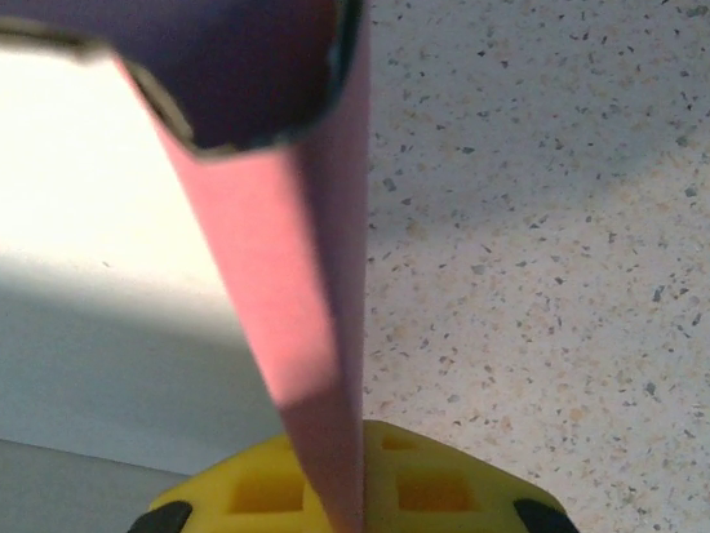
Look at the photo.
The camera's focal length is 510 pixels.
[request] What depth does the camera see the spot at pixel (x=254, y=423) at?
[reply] 0.160 metres.
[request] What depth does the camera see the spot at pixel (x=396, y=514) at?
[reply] 0.062 metres.
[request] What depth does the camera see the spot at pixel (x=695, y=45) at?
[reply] 0.171 metres.
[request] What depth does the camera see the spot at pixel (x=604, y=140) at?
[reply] 0.169 metres.
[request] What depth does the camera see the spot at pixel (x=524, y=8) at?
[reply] 0.166 metres.
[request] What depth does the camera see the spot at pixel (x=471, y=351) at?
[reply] 0.167 metres.
